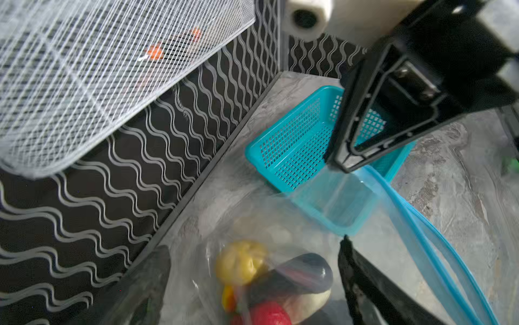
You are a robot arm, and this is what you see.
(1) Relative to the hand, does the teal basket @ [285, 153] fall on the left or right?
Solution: Right.
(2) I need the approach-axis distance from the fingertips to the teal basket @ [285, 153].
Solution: Approximately 0.396 m.
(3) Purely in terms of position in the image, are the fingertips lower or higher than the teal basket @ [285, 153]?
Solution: Lower.
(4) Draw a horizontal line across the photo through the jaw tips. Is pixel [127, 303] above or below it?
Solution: Below.
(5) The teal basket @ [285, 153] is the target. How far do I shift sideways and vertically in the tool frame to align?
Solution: Right by 0.092 m and down by 0.147 m.
